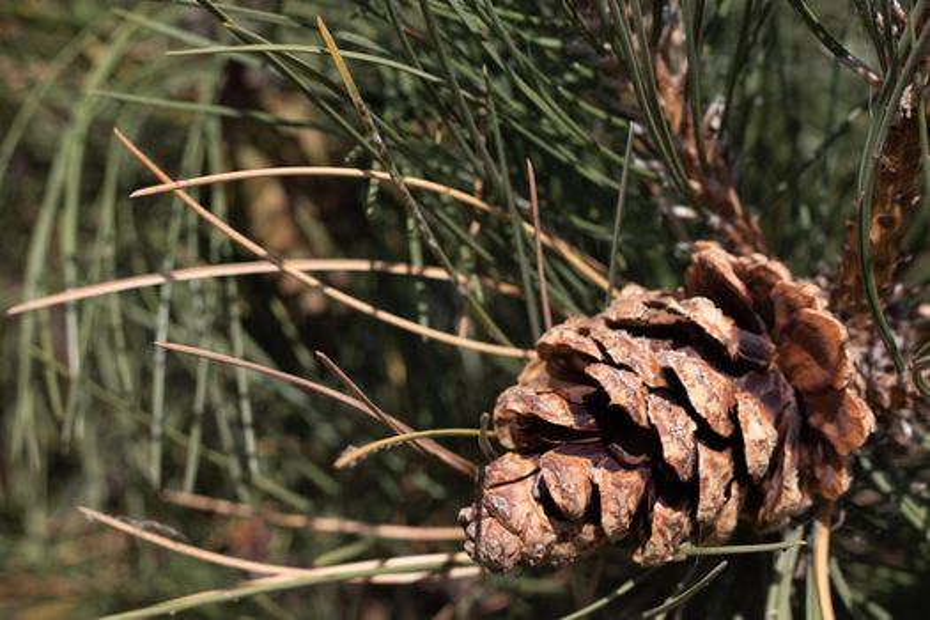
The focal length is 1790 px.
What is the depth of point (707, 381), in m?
0.270
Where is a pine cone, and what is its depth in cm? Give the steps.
Position in the image: (672, 420)
Endpoints: (459, 519), (845, 339)
Size in pixels = sqrt((845 - 459)**2 + (519 - 339)**2) = 426 px
Real size ~ 6.5 cm
Distance from the camera = focal length * real size / size in pixels = 1790 * 6.5 / 426 = 27.3 cm
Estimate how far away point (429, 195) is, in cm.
31.2
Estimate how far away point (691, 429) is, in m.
0.267
